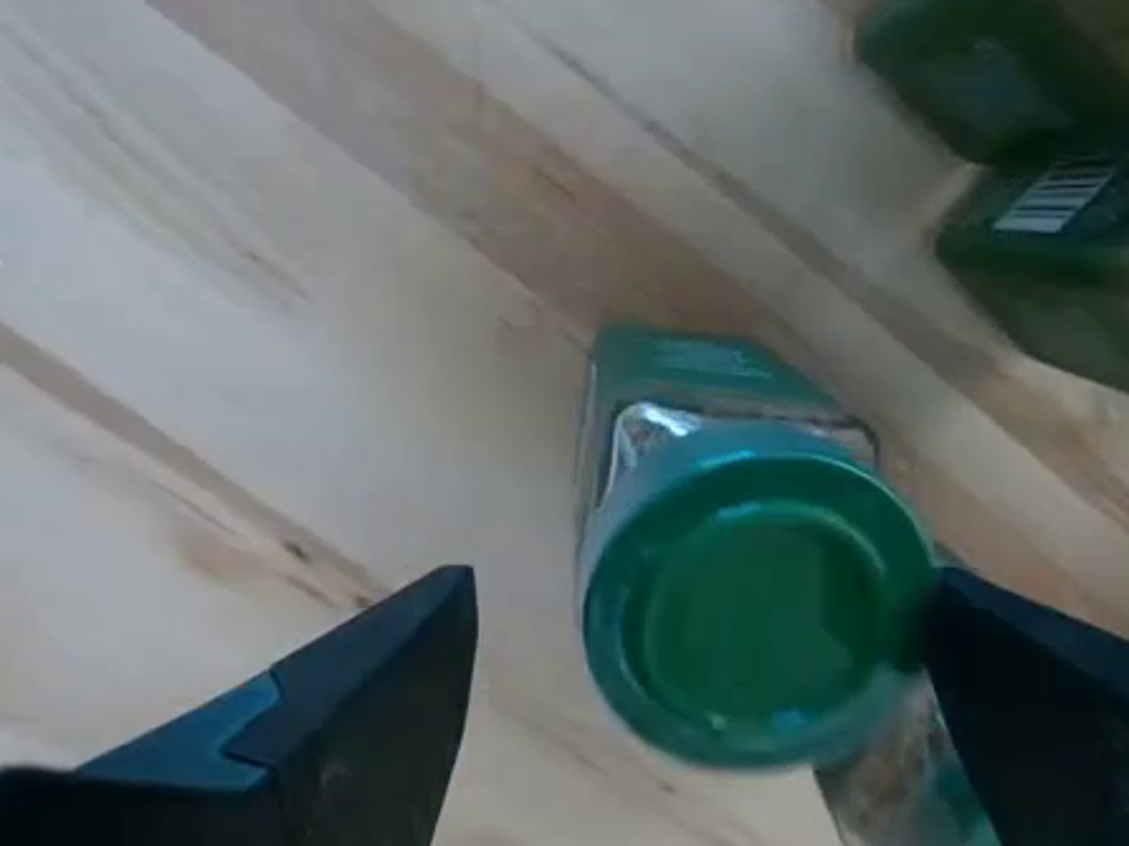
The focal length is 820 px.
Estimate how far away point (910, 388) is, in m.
0.206
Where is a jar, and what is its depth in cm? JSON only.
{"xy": [753, 558], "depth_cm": 9.8}
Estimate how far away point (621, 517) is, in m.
0.097
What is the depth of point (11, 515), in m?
0.202
